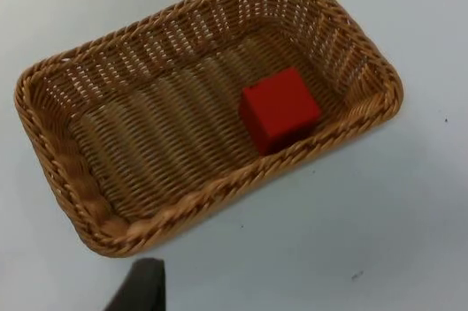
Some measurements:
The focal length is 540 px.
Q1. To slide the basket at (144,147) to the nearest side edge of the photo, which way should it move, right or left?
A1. left

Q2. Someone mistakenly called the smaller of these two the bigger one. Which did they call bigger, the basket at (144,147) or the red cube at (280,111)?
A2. the red cube

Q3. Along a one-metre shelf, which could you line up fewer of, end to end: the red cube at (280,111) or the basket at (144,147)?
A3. the basket

